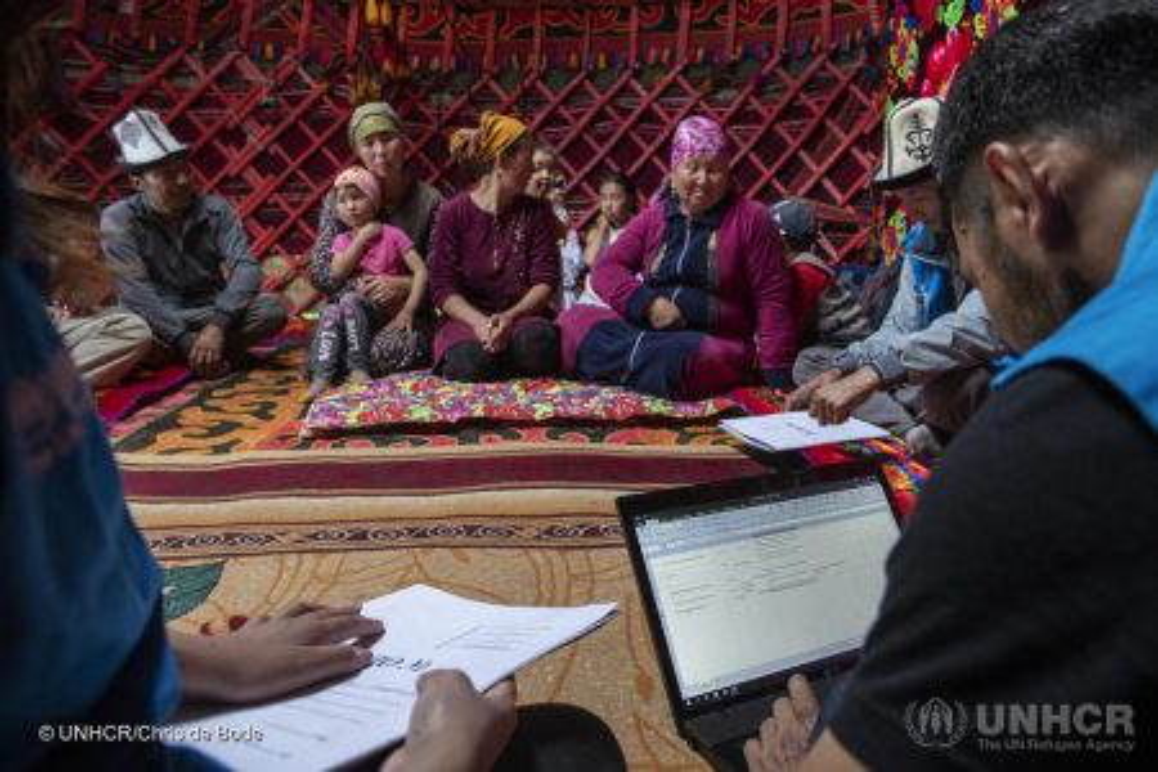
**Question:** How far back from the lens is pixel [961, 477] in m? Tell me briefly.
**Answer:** Looking through the camera, pixel [961, 477] is about 1.29 m away.

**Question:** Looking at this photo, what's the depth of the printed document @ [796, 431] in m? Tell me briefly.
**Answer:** Seen from the camera, the printed document @ [796, 431] lies at a depth of 2.68 m.

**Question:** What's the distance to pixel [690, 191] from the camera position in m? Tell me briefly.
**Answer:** Measured from the camera, pixel [690, 191] is 3.62 m away.

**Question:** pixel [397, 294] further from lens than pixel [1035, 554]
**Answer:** yep

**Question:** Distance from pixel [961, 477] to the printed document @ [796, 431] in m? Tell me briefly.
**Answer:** As the crow flies, the printed document @ [796, 431] to pixel [961, 477] is 1.39 m.

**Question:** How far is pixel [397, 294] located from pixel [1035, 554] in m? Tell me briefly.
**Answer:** The 3D distance between pixel [397, 294] and pixel [1035, 554] comes to 2.91 m.

